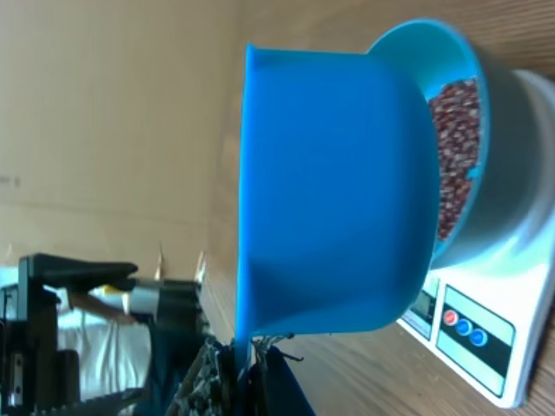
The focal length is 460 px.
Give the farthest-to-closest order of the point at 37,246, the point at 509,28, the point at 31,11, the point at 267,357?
the point at 37,246 → the point at 31,11 → the point at 509,28 → the point at 267,357

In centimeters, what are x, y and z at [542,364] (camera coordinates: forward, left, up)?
(30.4, -17.1, -10.1)

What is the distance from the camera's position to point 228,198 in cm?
103.2

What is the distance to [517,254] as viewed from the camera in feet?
0.98

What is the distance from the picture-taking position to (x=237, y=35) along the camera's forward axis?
1.02 meters

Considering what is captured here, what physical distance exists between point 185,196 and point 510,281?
2.936ft

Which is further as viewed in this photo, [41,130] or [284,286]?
[41,130]

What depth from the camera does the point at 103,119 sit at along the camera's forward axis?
97.8cm

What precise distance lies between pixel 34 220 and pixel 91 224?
0.12 m

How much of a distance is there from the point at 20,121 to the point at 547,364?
38.56 inches

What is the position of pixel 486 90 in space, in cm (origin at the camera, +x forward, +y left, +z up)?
(23.1, -10.4, 5.8)

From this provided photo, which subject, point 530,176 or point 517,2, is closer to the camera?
point 530,176

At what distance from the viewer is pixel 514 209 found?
265 millimetres

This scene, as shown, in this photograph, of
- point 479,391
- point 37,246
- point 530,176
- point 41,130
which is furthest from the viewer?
point 37,246

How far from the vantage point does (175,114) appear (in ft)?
3.40

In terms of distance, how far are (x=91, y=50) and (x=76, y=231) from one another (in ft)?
1.36

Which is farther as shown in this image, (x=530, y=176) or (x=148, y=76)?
(x=148, y=76)

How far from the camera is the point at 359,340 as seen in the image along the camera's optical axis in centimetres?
49.9

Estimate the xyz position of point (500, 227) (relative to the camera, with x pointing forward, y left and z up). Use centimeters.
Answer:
(26.9, -12.7, -1.1)

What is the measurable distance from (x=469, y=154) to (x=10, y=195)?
968 millimetres

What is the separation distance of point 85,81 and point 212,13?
310 mm

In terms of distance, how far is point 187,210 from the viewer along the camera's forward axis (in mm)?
1127

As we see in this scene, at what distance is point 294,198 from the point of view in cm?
9.1
